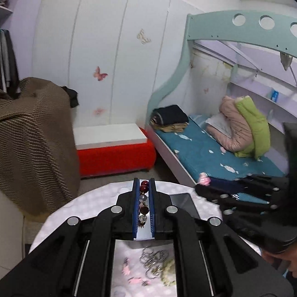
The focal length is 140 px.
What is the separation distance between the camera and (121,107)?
1.272m

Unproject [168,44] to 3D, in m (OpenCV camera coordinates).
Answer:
(0.198, -0.979, 1.046)

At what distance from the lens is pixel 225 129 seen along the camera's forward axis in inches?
48.12

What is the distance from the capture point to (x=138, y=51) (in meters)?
1.011

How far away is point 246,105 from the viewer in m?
1.051

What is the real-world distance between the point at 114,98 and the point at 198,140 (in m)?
0.864

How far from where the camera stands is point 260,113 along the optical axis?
1048 mm

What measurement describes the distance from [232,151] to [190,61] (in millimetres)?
996

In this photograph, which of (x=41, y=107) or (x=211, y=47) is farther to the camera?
(x=211, y=47)

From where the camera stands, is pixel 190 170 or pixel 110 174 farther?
pixel 110 174

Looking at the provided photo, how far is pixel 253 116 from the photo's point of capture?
1030mm

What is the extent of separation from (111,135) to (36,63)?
3.091ft

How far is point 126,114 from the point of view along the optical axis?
1.337 meters

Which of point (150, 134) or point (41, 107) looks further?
point (150, 134)

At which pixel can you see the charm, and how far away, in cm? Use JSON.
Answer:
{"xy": [204, 181], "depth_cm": 18.6}

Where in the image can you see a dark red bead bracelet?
[143, 196]

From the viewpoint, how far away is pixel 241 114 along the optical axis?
42.15 inches

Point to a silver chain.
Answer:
[155, 258]

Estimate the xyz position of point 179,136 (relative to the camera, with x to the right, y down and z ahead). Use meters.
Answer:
(0.280, -0.105, 1.238)

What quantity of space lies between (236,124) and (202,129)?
0.426 metres
